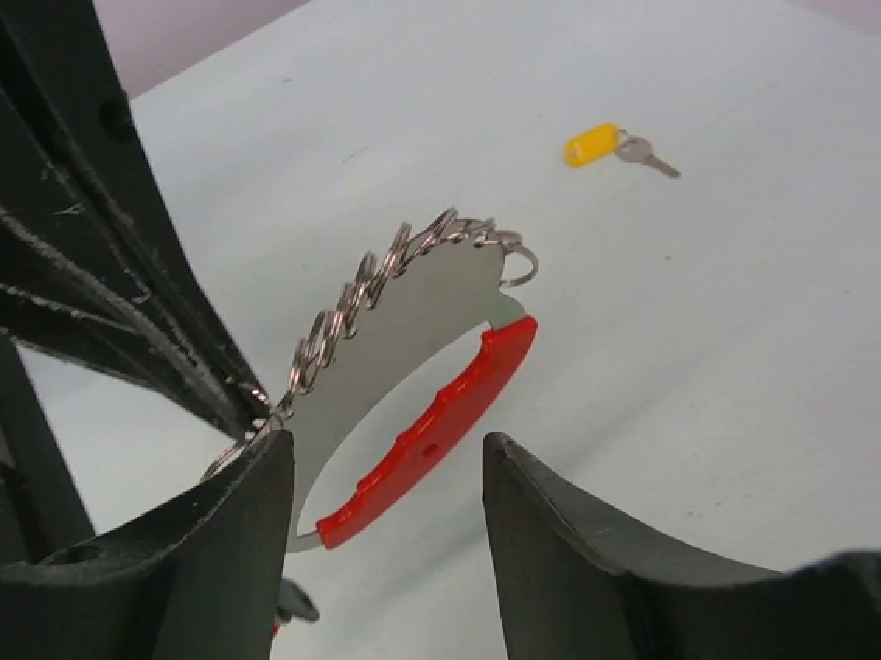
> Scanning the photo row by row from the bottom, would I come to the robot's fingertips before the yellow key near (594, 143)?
Yes
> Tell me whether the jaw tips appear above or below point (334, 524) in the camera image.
Above
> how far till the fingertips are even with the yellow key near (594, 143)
0.347 metres
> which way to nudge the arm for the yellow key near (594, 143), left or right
Right
